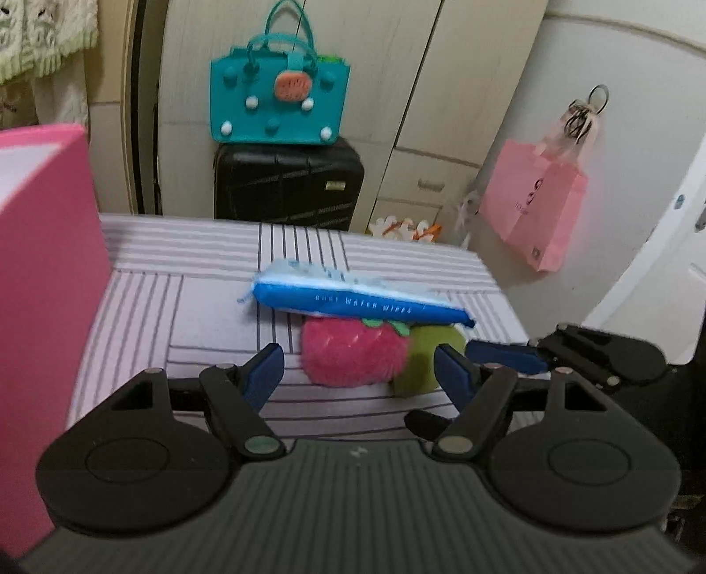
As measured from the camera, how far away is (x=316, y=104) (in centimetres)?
65.8

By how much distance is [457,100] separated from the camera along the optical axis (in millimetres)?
875

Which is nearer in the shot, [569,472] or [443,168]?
[569,472]

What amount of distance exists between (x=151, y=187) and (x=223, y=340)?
45.14 inches

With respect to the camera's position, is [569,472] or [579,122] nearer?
[569,472]

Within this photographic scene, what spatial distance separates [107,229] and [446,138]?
97.9 cm

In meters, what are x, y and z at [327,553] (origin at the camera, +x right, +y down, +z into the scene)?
(-0.004, 0.037, 0.032)

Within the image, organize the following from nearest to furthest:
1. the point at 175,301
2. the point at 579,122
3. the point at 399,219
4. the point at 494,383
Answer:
1. the point at 494,383
2. the point at 175,301
3. the point at 579,122
4. the point at 399,219

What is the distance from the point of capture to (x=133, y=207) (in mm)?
996

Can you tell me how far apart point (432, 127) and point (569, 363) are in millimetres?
930

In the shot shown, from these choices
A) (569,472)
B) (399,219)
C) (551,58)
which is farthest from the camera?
(399,219)

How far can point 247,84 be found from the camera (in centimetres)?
58.2

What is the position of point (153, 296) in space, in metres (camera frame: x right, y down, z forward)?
(-0.136, 0.016, 0.191)

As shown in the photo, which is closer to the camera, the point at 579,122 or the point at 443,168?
the point at 579,122

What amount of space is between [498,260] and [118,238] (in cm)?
97.5

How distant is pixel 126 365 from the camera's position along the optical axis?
0.494ft

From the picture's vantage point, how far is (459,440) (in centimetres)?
6.1

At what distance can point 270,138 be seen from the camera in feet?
2.264

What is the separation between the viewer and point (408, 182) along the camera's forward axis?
106.3cm

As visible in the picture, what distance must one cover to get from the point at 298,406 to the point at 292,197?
25.08 inches

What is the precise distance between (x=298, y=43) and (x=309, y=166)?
295mm

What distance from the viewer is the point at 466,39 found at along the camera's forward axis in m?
0.734

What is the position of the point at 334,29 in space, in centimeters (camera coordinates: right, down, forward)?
(-5.6, -62.0, 67.3)
